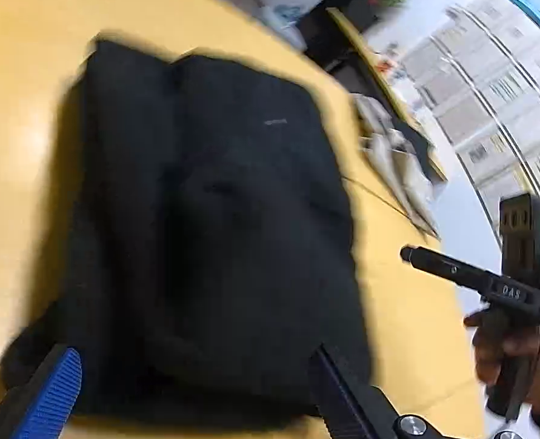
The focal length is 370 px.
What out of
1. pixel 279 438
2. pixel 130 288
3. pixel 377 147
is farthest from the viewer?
pixel 377 147

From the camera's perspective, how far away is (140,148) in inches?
8.36

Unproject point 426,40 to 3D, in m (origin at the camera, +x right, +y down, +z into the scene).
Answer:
(1.133, -1.226, 2.211)

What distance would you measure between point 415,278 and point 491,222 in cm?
137.3

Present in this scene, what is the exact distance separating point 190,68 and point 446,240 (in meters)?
1.895

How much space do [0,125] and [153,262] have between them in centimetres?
16.5

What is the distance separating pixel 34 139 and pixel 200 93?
0.134m

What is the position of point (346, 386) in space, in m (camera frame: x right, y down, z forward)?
(0.021, 0.042, 0.087)

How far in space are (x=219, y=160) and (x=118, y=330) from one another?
0.116 m

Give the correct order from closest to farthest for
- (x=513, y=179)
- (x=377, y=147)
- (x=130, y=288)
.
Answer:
(x=130, y=288) → (x=377, y=147) → (x=513, y=179)

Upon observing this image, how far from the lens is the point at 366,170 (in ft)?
2.402

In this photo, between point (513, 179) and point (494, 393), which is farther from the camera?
point (513, 179)

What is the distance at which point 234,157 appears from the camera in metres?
0.243

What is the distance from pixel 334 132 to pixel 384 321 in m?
0.372

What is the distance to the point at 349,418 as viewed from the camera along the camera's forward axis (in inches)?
3.15

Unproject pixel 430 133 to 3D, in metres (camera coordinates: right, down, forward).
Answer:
(0.988, -0.525, 2.079)

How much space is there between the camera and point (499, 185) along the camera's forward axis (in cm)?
172.9

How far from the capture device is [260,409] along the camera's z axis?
0.243m

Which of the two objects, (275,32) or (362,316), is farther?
(275,32)

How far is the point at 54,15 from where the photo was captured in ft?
1.009

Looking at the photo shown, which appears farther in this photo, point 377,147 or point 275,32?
point 275,32

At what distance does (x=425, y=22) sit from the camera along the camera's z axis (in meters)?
2.242

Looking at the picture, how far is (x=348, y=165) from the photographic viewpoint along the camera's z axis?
0.662 meters
